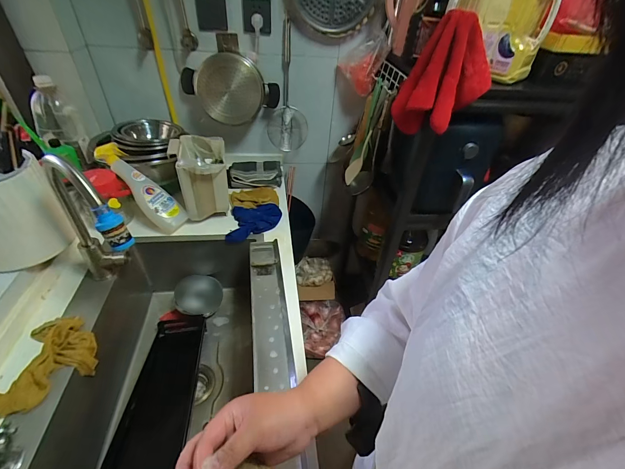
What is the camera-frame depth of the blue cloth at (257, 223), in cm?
97.3
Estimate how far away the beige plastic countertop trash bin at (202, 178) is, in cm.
91.1
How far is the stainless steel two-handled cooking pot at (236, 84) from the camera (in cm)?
98.9
